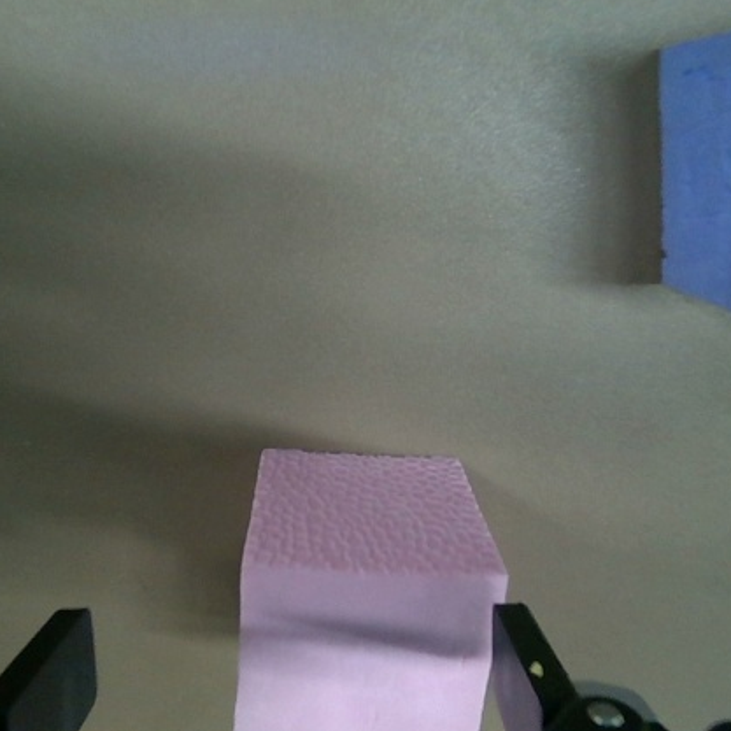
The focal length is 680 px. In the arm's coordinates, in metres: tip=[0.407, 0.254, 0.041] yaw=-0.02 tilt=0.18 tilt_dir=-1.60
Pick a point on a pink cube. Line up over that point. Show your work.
Pink cube: pixel (361, 617)
Going straight down, the gripper lands at: (294, 614)
Offset right in the picture ≈ 0.016 m
Offset up in the picture ≈ 0.007 m
Picture right, in the arm's axes = (cos(yaw), sin(yaw)) = (cos(-0.02), sin(-0.02)) = (1.000, -0.020)
Picture up, in the arm's axes = (-sin(yaw), cos(yaw)) = (0.020, 1.000)
Move = offset right · picture right + offset up · picture up = 0.016 · (1.000, -0.020) + 0.007 · (0.020, 1.000) = (0.016, 0.007) m
Goal = tip + move = (0.407, 0.254) + (0.016, 0.007) = (0.423, 0.261) m
Length of the move = √(0.016² + 0.007²) = 0.017 m
Lined up to begin with (within 0.02 m)? 0.017 < 0.02, so yes
